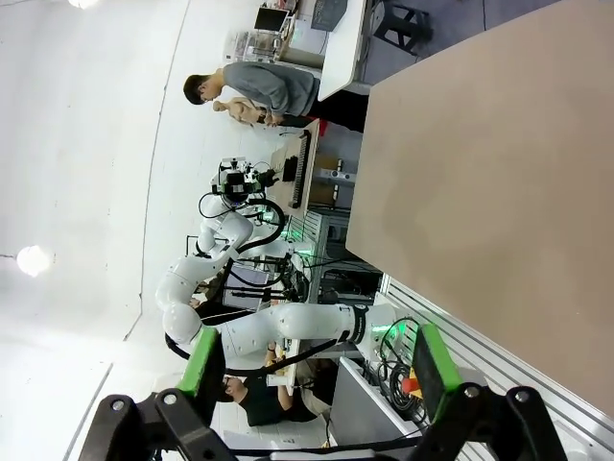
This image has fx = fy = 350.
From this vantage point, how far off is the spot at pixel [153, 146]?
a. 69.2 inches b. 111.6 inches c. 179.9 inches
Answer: c.
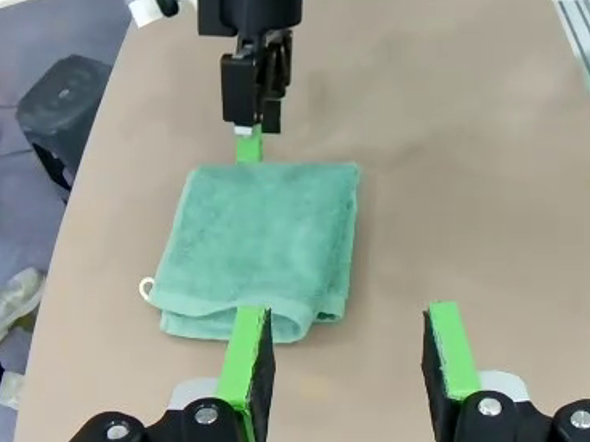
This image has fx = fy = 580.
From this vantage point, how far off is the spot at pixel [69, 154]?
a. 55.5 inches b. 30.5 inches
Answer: a.
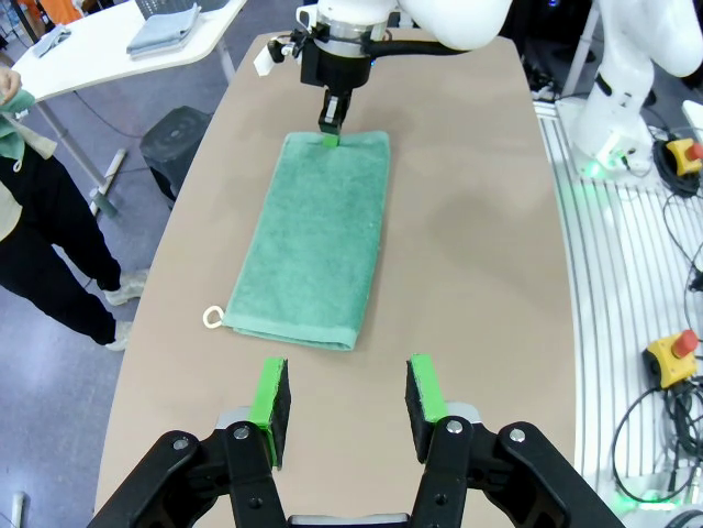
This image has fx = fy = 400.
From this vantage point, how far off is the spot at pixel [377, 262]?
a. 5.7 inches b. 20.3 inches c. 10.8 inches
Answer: b.
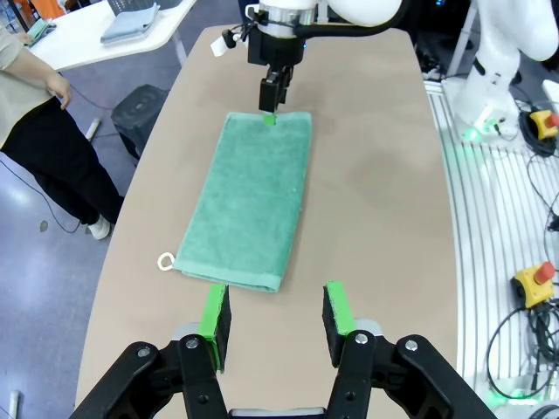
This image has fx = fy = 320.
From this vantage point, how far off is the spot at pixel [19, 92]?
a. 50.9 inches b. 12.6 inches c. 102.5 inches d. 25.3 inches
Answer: d.
